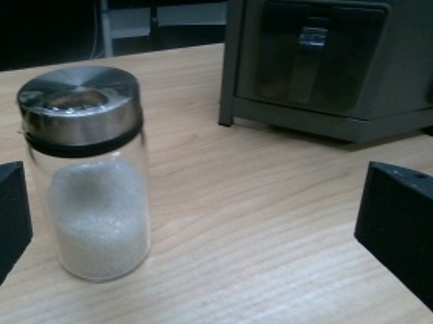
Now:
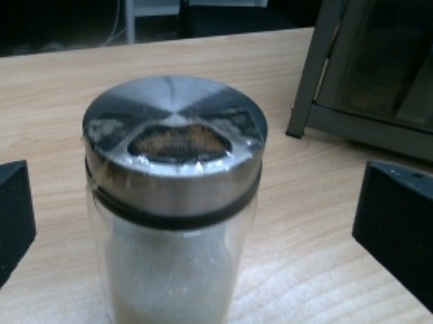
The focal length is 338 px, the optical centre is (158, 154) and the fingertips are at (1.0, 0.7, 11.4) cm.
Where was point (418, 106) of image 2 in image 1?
[300, 89]
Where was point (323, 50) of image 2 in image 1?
[234, 53]
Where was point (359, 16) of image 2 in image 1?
[253, 24]
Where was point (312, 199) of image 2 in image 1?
[232, 170]
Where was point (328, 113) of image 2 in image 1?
[247, 104]
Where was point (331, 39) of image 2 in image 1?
[238, 44]
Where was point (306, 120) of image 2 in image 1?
[232, 110]
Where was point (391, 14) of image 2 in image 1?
[274, 22]
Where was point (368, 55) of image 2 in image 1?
[265, 54]
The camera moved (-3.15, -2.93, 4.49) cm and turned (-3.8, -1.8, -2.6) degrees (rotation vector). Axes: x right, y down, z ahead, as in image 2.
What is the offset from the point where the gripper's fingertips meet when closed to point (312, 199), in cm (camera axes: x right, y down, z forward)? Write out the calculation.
Same point in image 1: (232, 170)
Lens distortion: small
With the camera's turn undone = (232, 170) rotated by (3.8, 1.8, 2.6) degrees = (243, 151)
Parallax in x = 243 - 312 = -69 px
Pixels from centre = 243 - 158 = 85 px
Depth = (focal length × move right - pixels from centre × move ahead) / parallax = (338 × (-3.15) - 85 × 4.49) / (-69) = (-1064.7 - 381.65) / (-69) = -1446.35 / (-69) = 21.0 cm
Right of the camera = (x - centre x) × depth / focal length = (312 - 158) × 21.0 / 338 = 9.6 cm
Down from the camera = (y - centre y) × depth / focal length = (199 - 154) × 21.0 / 338 = 2.8 cm
Offset = (right, down, depth) - fingertips = (9.6, 2.8, 21.0) - (1.0, 0.7, 11.4) = (8.6, 2.1, 9.6) cm
If I closed now, would that point be between the fingertips? no
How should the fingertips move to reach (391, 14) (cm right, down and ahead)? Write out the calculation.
Same point in image 1: (274, 22)
Lens distortion: small
With the camera's turn undone = (274, 22) rotated by (3.8, 1.8, 2.6) degrees = (296, 0)
Parallax in x = 296 - 391 = -95 px
Pixels from centre = 296 - 158 = 138 px
Depth = (focal length × move right - pixels from centre × move ahead) / parallax = (338 × (-3.15) - 138 × 4.49) / (-95) = (-1064.7 - 619.62) / (-95) = -1684.32 / (-95) = 17.7 cm
Right of the camera ≈ 12.4 cm
Down from the camera ≈ -7.4 cm
Offset = (right, down, depth) - fingertips = (12.4, -7.4, 17.7) - (1.0, 0.7, 11.4) = (11.4, -8.1, 6.3) cm
If I closed now, would that point be between the fingertips? no
